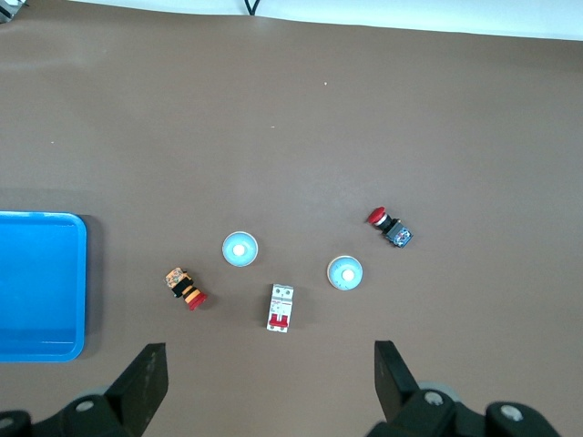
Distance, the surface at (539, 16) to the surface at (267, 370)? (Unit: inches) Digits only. 32.7
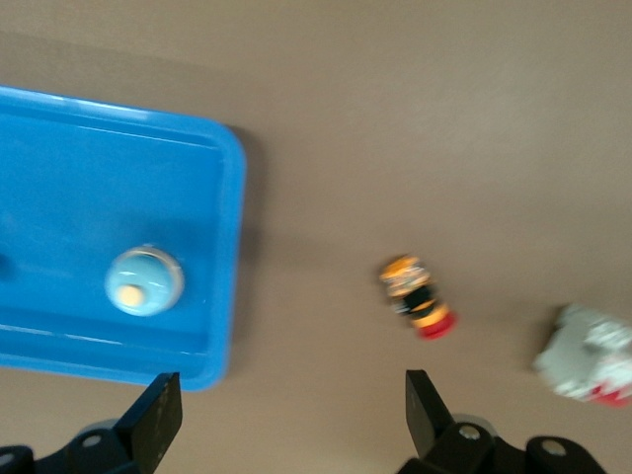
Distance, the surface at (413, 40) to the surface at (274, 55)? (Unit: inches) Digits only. 4.6
